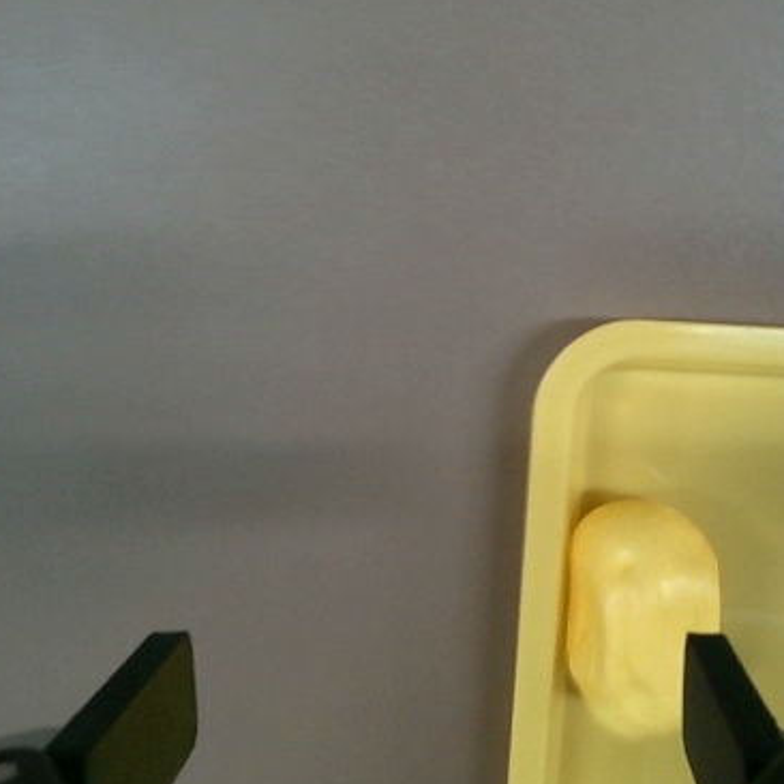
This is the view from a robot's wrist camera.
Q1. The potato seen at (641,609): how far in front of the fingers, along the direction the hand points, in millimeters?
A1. 136 millimeters

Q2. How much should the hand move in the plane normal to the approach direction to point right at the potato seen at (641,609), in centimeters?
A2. right: 6.4 centimeters / down: 3.6 centimeters

